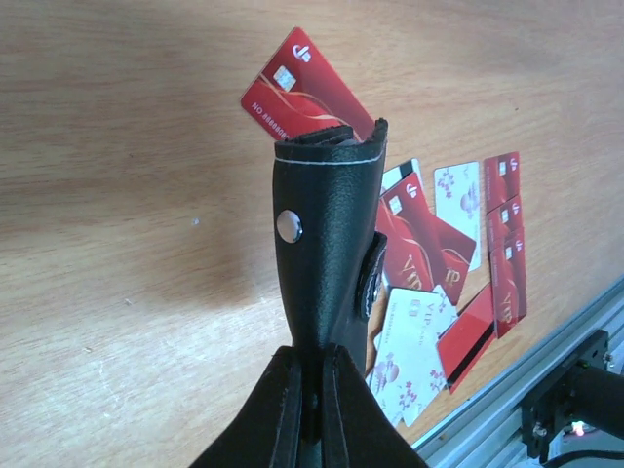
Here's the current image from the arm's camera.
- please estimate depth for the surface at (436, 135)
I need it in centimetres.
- about 26.2 centimetres
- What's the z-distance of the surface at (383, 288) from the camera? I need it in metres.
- about 0.247 metres
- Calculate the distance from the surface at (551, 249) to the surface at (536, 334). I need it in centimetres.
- about 8.9 centimetres
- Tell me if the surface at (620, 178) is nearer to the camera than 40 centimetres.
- no
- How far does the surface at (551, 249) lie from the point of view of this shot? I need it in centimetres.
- about 38.4 centimetres
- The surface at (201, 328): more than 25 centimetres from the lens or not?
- no
